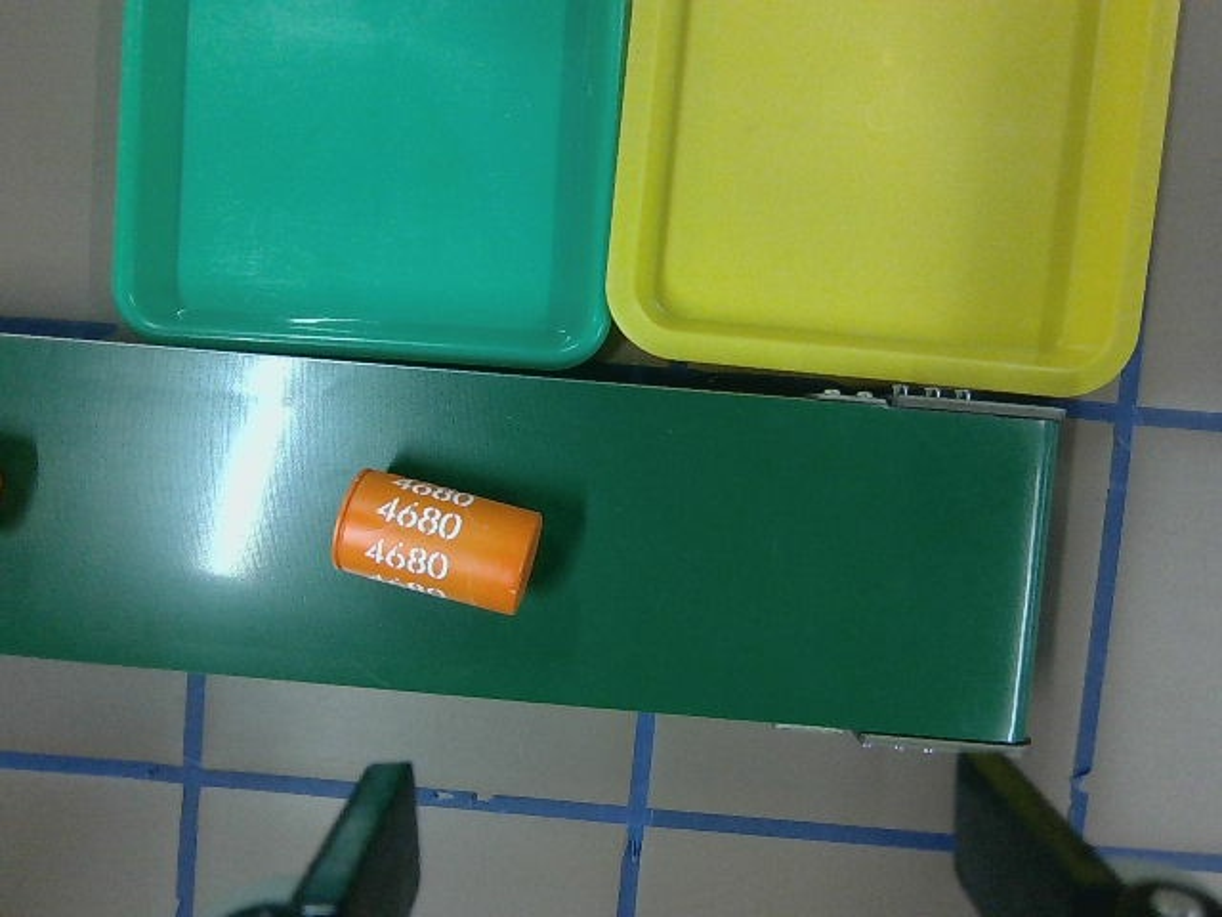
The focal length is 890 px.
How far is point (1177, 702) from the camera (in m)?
0.477
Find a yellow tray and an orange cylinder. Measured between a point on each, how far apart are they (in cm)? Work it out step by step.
Yellow tray: pixel (875, 190), depth: about 46.2 cm
Orange cylinder: pixel (409, 533), depth: about 38.0 cm
Gap in the image plane: about 28.2 cm
Depth gap = 46.2 - 38.0 = 8.2 cm
Distance = sqrt(gap in the image plane^2 + depth gap^2) = sqrt(28.2^2 + 8.2^2) = 29.4 cm
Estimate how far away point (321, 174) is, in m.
0.466
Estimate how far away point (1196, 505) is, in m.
0.470
